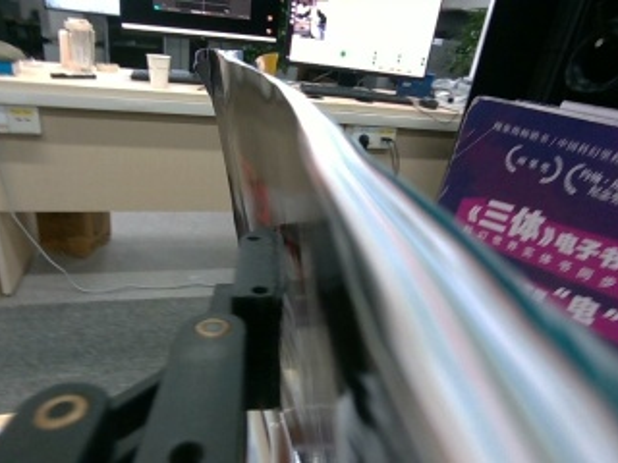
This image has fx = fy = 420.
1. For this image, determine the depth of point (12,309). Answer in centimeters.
Approx. 132.0 centimeters.
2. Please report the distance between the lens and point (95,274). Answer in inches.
Approx. 62.3 inches.
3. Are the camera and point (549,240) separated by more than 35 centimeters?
No.
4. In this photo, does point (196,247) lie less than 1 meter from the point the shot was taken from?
No.
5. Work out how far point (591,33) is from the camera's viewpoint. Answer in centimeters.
Approx. 109.7 centimeters.
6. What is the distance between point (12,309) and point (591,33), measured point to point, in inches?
Approx. 73.6 inches.
